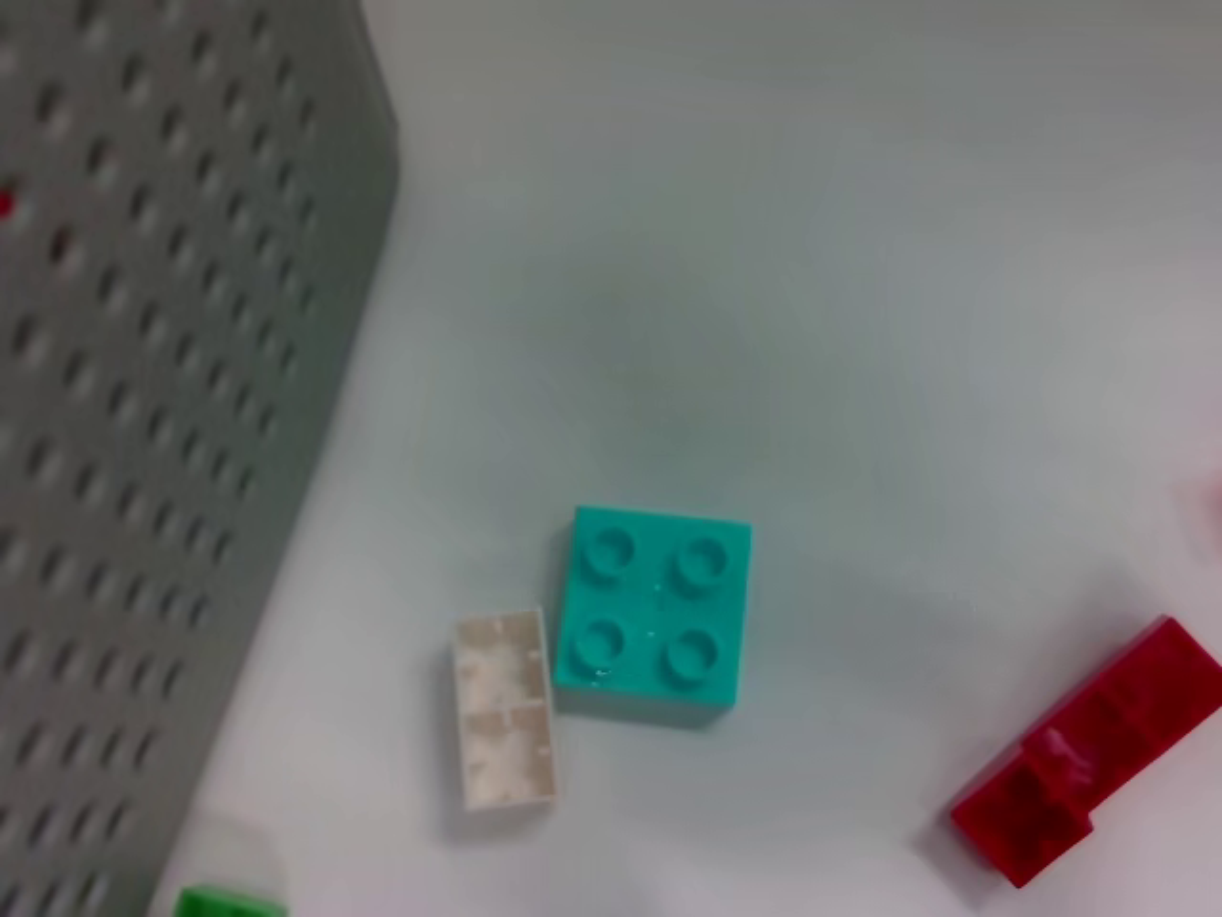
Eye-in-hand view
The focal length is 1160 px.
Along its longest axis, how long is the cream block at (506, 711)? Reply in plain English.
Probably 3.1 cm.
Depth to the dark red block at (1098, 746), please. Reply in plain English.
Roughly 18.8 cm.
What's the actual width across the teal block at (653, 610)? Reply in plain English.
It measures about 3.1 cm.
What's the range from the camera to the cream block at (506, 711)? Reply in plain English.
Close to 19.5 cm.
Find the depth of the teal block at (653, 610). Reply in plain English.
19.8 cm or so.
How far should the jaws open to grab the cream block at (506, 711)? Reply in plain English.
The cream block at (506, 711): about 1.6 cm.
